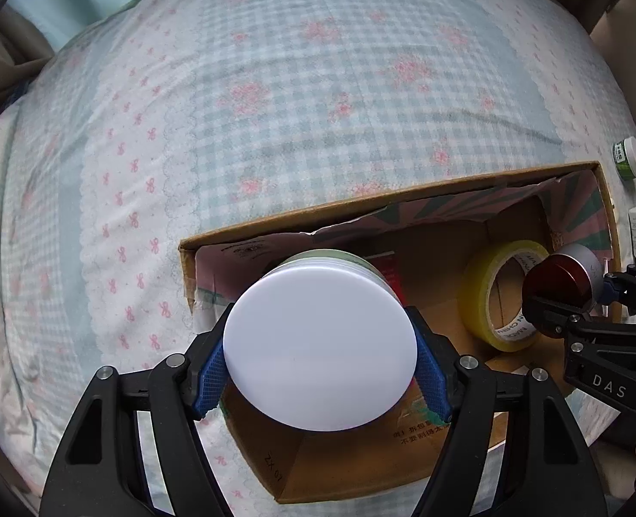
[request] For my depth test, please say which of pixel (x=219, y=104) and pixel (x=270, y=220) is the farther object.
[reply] pixel (x=219, y=104)
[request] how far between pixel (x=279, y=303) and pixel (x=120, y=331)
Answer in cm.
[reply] 24.7
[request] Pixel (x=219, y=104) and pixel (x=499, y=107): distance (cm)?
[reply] 29.7
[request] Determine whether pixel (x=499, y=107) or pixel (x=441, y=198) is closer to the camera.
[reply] pixel (x=441, y=198)
